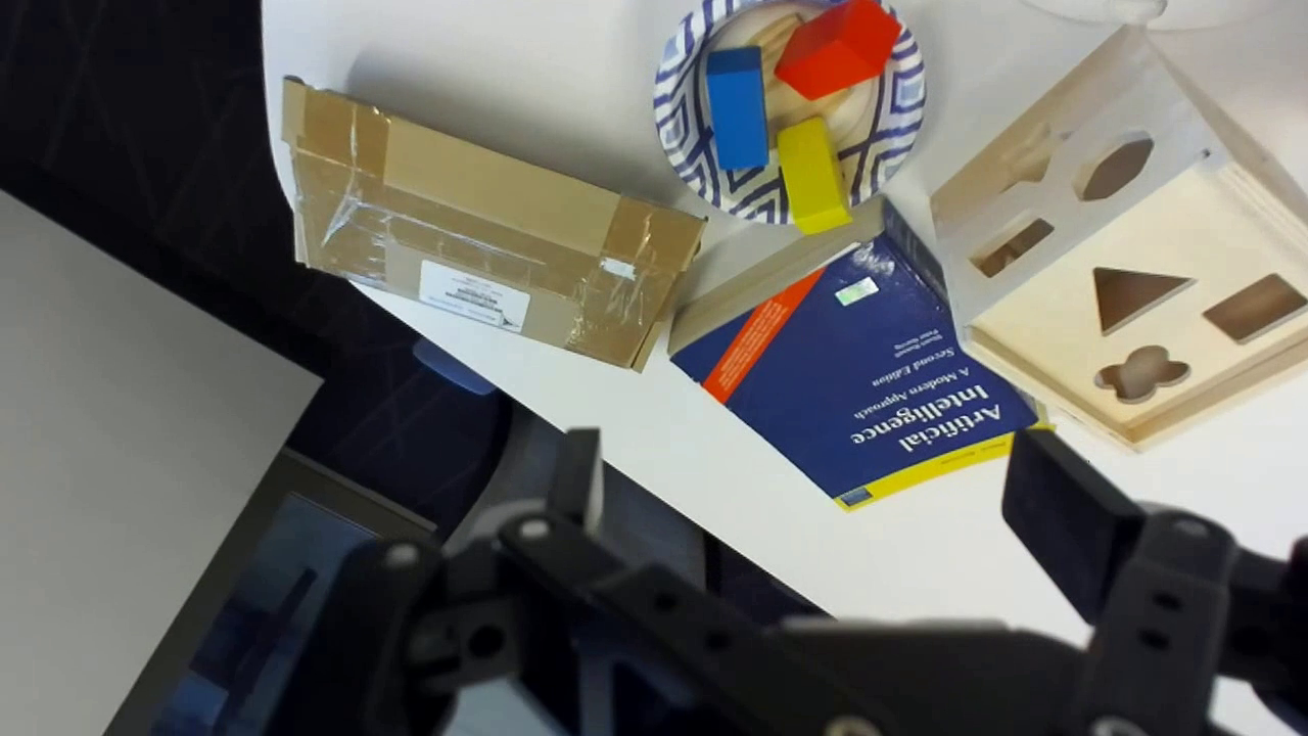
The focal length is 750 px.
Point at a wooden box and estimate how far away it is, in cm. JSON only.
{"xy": [1124, 213], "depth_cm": 34.2}
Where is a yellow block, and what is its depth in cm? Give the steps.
Location: (810, 167)
Edge pixels: (796, 125), (826, 229)
Size in pixels = √((826 − 796)² + (229 − 125)²) = 108 px
Actual size ≈ 6.4 cm
Depth = focal length × actual size / size in pixels = 750 × 6.4 / 108 = 44.4 cm
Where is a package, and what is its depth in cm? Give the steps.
Location: (437, 221)
Edge pixels: (293, 169), (673, 300)
Size in pixels = √((673 − 293)² + (300 − 169)²) = 402 px
Actual size ≈ 24.9 cm
Depth = focal length × actual size / size in pixels = 750 × 24.9 / 402 = 46.5 cm
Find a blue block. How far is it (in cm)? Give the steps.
Location: (733, 73)
Edge pixels: (732, 49), (741, 167)
Size in pixels = √((741 − 732)² + (167 − 49)²) = 118 px
Actual size ≈ 6.4 cm
Depth = focal length × actual size / size in pixels = 750 × 6.4 / 118 = 40.7 cm
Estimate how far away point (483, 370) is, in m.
0.668
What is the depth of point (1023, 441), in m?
0.152
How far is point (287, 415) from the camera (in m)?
1.750
